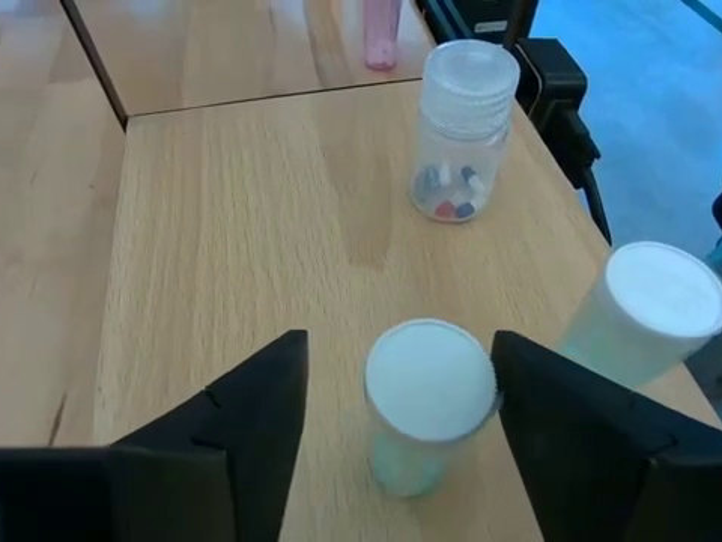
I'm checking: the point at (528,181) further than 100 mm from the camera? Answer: Yes
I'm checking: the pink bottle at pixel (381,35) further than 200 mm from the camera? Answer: Yes
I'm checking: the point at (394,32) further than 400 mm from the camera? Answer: No
